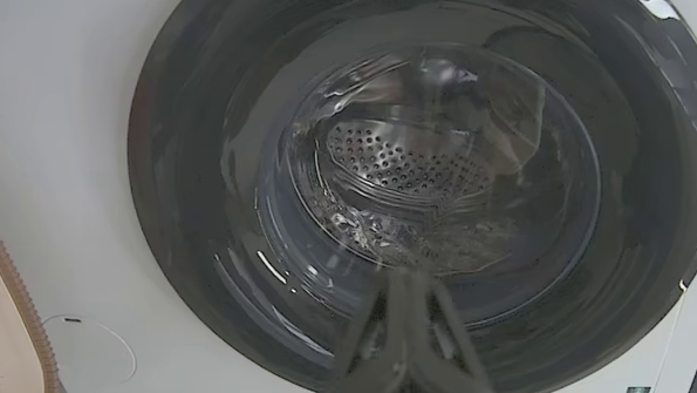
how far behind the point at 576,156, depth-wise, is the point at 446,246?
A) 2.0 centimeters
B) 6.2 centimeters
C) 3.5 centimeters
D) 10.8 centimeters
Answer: D) 10.8 centimeters
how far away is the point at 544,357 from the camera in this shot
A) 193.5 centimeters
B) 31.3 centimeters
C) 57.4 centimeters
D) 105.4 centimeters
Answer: C) 57.4 centimeters
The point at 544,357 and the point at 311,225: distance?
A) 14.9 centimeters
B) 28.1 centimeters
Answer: B) 28.1 centimeters
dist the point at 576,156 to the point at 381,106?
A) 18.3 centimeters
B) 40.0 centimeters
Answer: A) 18.3 centimeters
